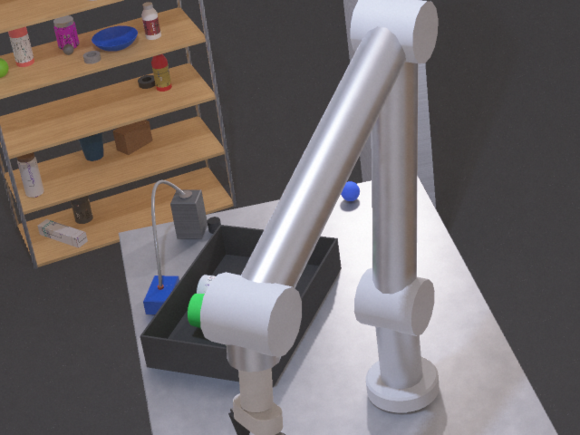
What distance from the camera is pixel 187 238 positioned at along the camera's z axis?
3010 millimetres

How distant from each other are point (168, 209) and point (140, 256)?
1.772m

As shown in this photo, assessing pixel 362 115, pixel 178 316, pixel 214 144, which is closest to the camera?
pixel 362 115

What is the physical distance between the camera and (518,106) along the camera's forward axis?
5.068 m

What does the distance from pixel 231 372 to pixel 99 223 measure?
2.224m

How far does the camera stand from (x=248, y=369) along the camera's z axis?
1942 millimetres

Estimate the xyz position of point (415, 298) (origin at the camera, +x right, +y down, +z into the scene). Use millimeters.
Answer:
(210, 135, 2341)

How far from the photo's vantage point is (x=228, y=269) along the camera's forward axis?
2.888m

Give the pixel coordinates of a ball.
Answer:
[351,191]

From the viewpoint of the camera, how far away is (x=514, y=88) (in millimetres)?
5185

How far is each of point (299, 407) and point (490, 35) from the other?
3.333 metres

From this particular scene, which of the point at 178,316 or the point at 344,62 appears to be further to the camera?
the point at 344,62

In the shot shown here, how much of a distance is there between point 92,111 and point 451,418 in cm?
237.4

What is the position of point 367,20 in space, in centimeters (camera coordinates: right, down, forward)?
(12.0, -30.6, 217.8)

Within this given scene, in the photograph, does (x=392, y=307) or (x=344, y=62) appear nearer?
(x=392, y=307)

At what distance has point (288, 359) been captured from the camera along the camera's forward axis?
2.619 meters

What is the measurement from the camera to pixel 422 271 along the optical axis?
9.211 ft

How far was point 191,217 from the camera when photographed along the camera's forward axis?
2974 millimetres
